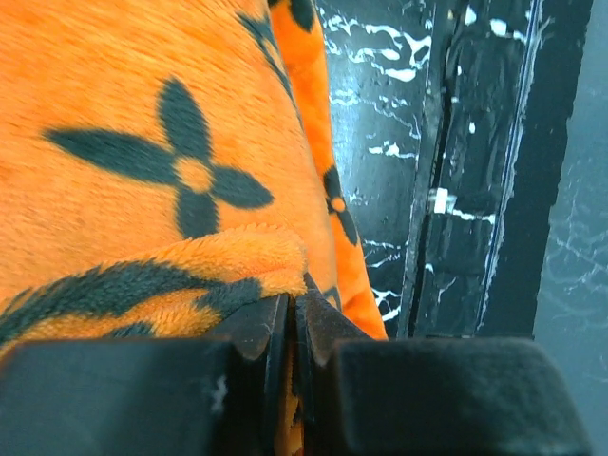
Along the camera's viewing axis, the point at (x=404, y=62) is 30.9 centimeters out.
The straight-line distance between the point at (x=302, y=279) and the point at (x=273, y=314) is 2.7 centimeters.
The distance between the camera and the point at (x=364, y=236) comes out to 31.6 centimeters.
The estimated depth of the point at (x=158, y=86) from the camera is 10.5 centimeters.
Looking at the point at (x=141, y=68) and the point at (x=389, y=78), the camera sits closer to the point at (x=141, y=68).
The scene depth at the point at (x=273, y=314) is 9.5 centimeters.
